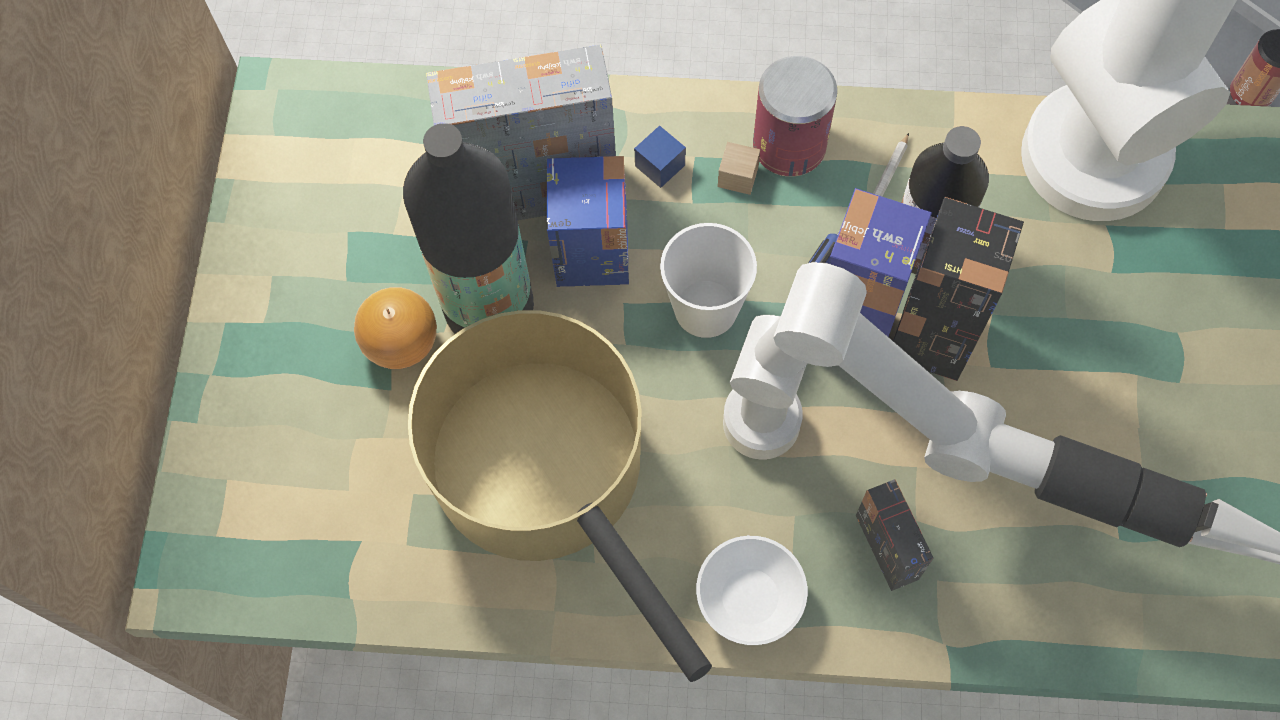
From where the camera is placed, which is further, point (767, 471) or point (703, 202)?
point (703, 202)

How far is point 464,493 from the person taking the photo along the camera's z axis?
4.391 feet

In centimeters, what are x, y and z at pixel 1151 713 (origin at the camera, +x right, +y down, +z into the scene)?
(65.4, 45.2, 186.5)

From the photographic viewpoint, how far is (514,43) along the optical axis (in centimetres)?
225.9

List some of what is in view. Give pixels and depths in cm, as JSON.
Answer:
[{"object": "can", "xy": [794, 115], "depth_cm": 135.8}]

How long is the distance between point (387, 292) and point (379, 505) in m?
0.20

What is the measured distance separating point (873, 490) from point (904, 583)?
10.0cm

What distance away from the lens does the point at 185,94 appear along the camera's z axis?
1.42m

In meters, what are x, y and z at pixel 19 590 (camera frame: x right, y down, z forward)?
(-0.478, 0.178, 1.124)

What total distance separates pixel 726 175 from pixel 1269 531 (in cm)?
58.8

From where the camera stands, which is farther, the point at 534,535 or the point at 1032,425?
the point at 1032,425

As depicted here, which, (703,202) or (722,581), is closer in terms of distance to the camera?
(722,581)

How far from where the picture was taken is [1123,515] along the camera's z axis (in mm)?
1195

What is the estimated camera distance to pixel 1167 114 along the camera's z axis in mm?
1265

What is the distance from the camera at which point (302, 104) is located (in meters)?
1.50

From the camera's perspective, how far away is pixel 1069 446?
1208 mm

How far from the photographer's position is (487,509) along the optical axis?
1.33m

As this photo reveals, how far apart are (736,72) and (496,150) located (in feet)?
3.25
